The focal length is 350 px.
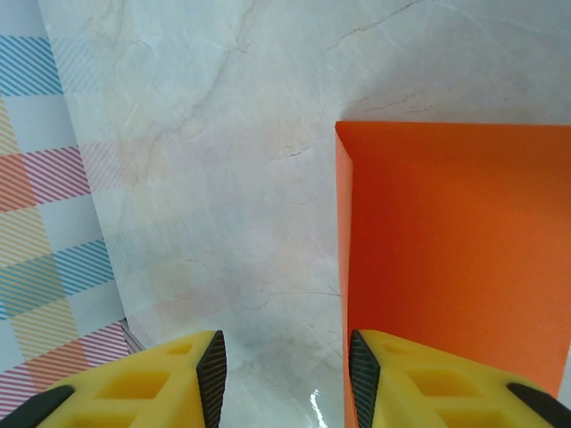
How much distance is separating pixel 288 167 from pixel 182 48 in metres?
0.126

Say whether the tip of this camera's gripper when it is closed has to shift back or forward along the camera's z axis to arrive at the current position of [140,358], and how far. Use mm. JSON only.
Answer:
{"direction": "back", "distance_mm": 20}

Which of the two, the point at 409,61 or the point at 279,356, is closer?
the point at 409,61

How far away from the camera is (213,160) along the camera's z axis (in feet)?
0.831

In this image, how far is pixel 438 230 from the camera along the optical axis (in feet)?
0.438

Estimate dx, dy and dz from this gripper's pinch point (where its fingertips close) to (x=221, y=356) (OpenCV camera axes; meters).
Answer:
(-0.017, 0.002, -0.001)

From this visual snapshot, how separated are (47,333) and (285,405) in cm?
55.1

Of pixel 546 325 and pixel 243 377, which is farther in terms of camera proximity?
pixel 243 377

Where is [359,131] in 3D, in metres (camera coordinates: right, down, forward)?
(0.034, -0.036, 0.150)

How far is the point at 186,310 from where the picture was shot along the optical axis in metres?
0.385

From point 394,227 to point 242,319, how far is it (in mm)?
182

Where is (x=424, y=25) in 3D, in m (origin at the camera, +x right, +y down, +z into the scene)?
(0.050, -0.066, 0.121)

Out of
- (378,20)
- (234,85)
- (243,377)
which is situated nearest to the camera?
(378,20)

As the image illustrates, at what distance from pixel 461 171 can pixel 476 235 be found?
0.077ft

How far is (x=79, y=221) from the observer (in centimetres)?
63.6

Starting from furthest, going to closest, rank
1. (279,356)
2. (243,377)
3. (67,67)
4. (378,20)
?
(67,67), (243,377), (279,356), (378,20)

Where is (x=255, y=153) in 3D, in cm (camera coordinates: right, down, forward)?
(-1.6, -3.7, 21.4)

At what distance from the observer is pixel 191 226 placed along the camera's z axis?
0.315m

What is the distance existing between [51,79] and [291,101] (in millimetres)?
584

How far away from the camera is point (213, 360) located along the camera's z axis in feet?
0.269

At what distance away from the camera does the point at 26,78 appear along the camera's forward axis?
559mm

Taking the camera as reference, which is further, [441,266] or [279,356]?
[279,356]

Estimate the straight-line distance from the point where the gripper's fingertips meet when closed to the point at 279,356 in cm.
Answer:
18.1

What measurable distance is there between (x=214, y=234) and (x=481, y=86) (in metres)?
0.216

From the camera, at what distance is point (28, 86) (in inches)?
22.12

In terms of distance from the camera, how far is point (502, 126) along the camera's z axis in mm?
110

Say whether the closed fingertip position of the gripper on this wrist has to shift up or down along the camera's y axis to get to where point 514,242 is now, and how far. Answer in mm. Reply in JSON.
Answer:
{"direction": "up", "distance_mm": 26}
